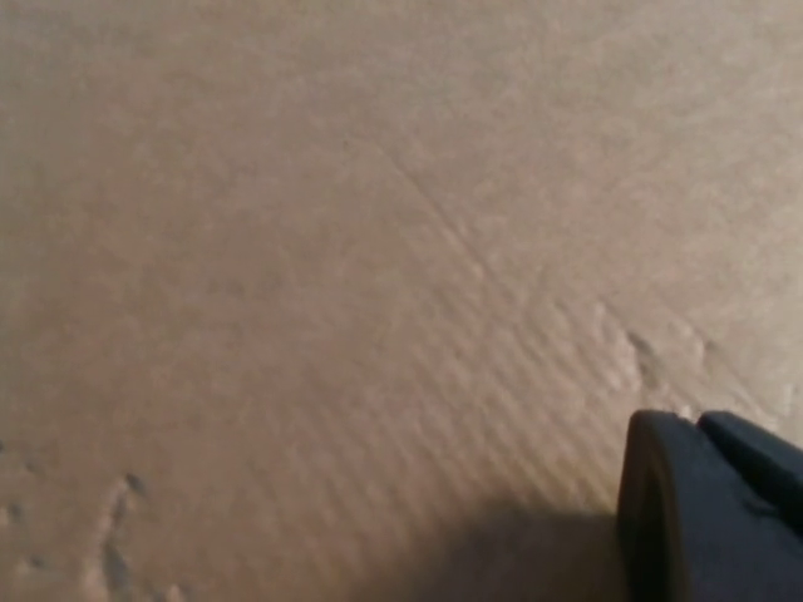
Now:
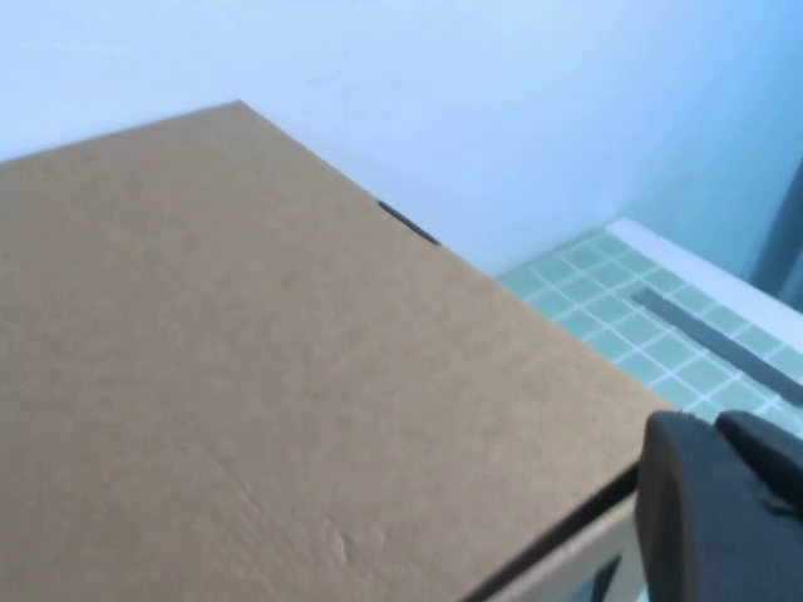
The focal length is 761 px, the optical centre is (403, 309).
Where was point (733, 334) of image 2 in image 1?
out of view
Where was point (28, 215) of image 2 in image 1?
out of view
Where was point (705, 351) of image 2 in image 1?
out of view
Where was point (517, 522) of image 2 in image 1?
out of view
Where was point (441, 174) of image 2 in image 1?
out of view
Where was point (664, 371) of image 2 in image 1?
out of view
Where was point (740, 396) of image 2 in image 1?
out of view
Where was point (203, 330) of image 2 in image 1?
out of view
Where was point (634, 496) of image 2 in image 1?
on the gripper
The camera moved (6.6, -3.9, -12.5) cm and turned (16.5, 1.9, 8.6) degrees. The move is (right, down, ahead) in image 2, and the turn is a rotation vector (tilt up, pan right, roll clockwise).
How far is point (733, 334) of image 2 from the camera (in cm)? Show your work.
Same point in image 1: out of view, so can't triangulate
Estimated depth ≈ 81.2 cm
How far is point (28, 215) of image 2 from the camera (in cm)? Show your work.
Same point in image 1: out of view, so can't triangulate
Estimated depth ≈ 42.0 cm
